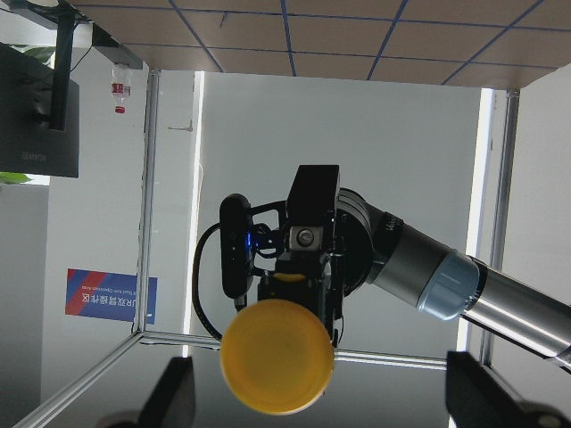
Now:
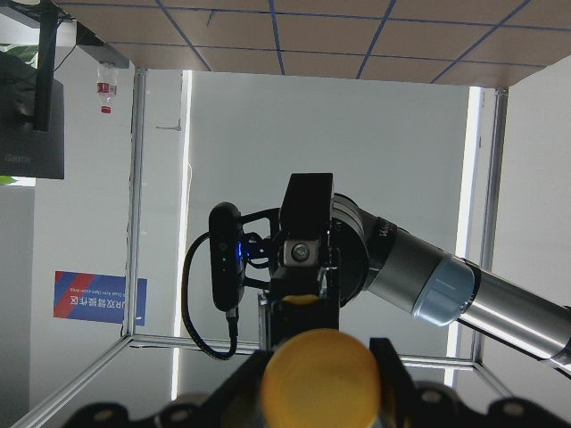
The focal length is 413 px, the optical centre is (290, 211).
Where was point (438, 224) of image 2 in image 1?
[448, 226]
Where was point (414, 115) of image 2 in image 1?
[425, 117]
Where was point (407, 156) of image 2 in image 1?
[417, 158]
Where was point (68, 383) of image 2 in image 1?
[80, 377]
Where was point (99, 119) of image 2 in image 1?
[113, 118]
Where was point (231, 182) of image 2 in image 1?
[241, 182]
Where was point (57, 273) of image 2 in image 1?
[70, 271]
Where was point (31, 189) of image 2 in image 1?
[45, 188]
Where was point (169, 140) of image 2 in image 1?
[181, 140]
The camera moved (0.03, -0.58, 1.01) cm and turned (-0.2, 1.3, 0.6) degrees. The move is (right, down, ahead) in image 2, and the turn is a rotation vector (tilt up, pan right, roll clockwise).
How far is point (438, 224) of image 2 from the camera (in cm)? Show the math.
In image 1: (448, 226)
Lens distortion: small
Corrected for the turn = (448, 226) rotated by (0.2, -1.3, -0.6) degrees = (437, 223)
Disparity in x = 437 − 438 = -1 px, too small to triangulate
Depth by eye ≈ 228.5 cm
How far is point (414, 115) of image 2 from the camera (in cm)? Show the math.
In image 1: (425, 117)
Lens distortion: small
Corrected for the turn = (425, 117) rotated by (0.2, -1.3, -0.6) degrees = (414, 115)
Disparity in x = 414 − 414 = 0 px, too small to triangulate
Depth by eye ≈ 224.4 cm
